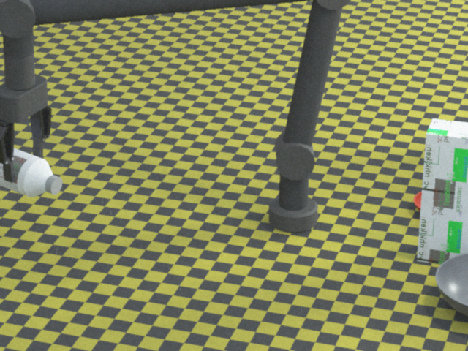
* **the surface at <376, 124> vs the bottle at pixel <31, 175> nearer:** the bottle at pixel <31, 175>
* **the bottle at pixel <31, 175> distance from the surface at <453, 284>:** 0.7 meters
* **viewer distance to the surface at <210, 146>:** 2.7 meters
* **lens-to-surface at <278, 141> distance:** 2.3 meters
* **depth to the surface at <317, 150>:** 2.7 meters
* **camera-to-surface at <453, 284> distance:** 2.2 meters
